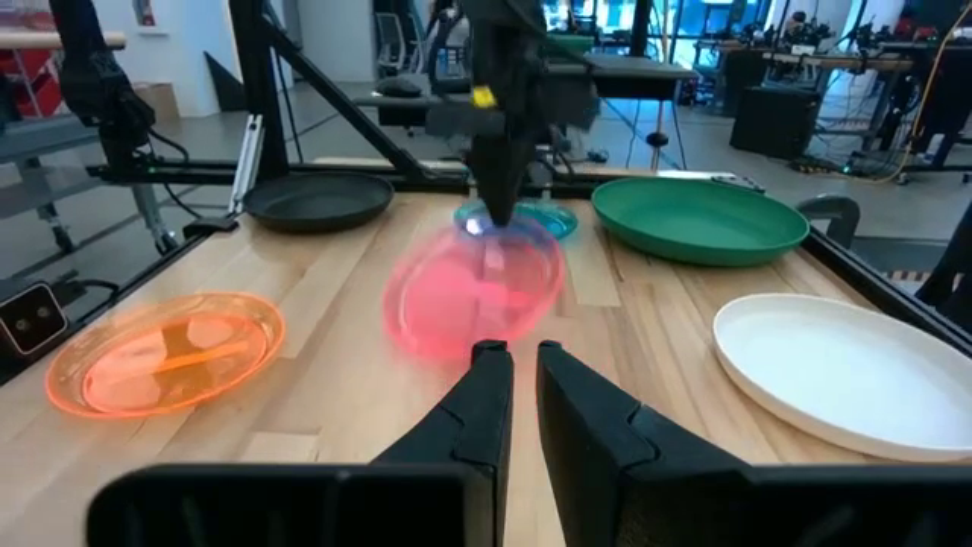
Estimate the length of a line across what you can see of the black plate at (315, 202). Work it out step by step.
True size ≈ 19.5 cm
Edge pixels: (243, 202), (389, 202)
Size in the image = 389 - 243 = 146 px
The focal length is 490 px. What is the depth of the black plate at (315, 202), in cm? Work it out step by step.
Distance from the camera = focal length × true size / size in the image = 490 × 19.5 / 146 = 65.4 cm
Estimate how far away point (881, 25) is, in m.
3.958
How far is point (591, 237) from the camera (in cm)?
61.1
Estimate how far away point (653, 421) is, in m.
0.070
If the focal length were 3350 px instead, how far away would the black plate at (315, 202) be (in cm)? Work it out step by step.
Distance from the camera = focal length × true size / size in the image = 3350 × 19.5 / 146 = 447.4 cm
